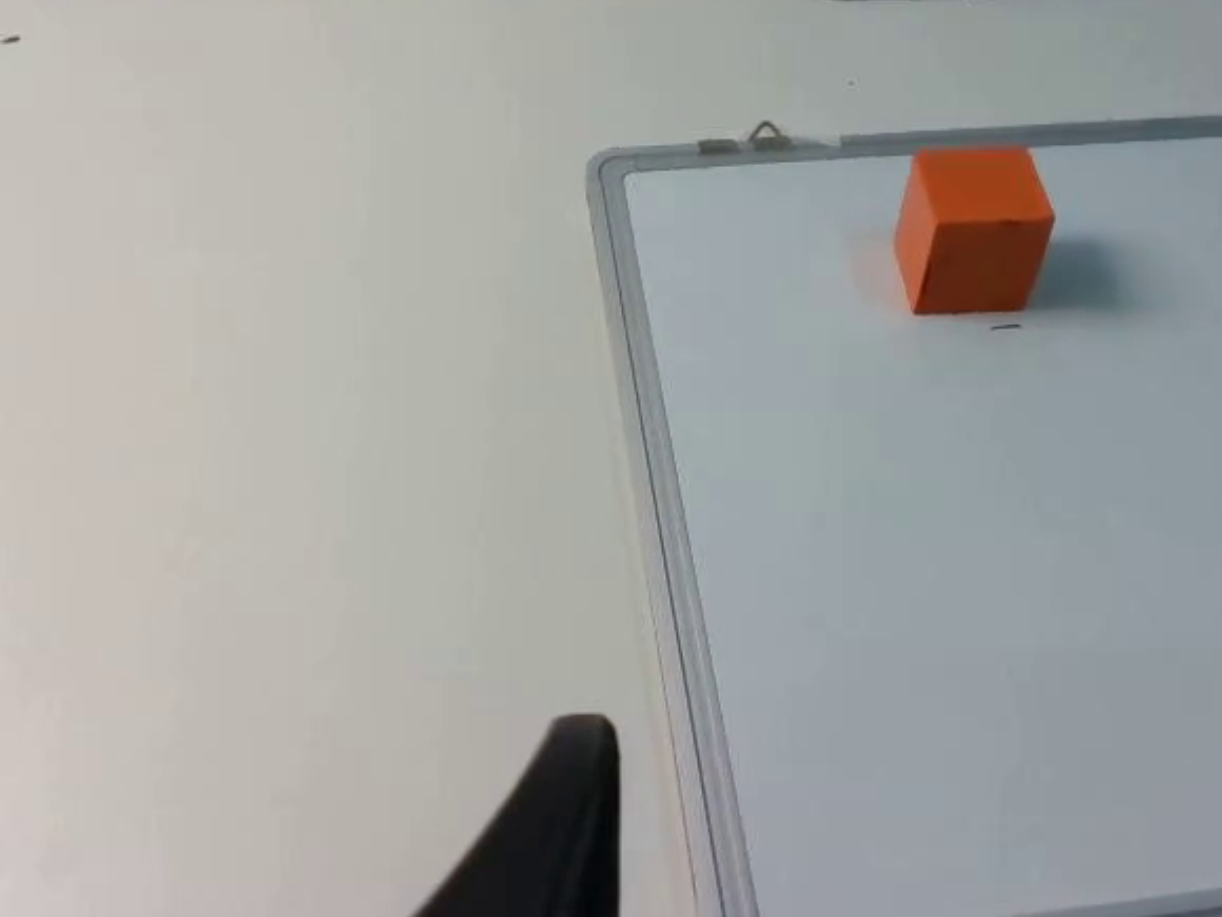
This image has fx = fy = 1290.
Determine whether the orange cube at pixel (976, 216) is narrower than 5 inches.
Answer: yep
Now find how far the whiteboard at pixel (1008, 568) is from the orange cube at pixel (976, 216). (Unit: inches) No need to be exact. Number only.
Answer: 6
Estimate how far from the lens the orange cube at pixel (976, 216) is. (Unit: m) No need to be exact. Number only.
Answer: 0.52
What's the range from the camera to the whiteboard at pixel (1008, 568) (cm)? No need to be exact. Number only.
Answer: 47
